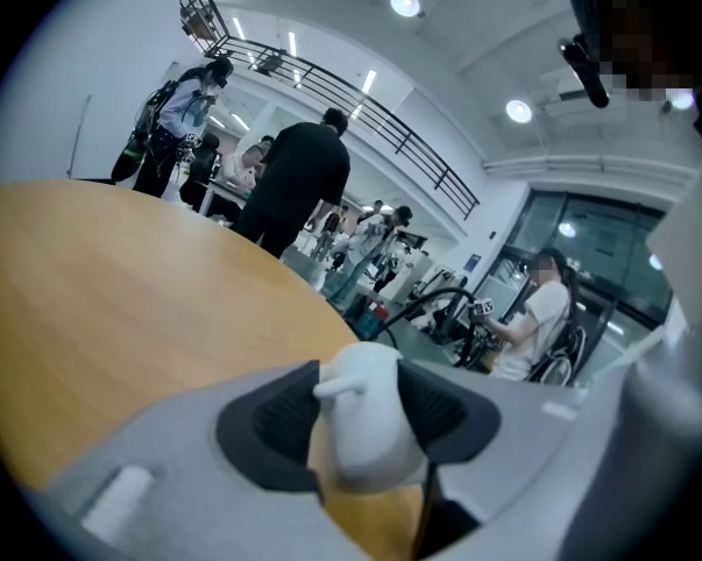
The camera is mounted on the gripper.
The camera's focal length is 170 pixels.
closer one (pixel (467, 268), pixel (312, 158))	pixel (312, 158)
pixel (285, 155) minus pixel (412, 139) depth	-6.7ft
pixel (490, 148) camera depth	9.6ft
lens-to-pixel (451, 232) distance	12.1ft
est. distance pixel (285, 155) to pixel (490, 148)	16.4ft
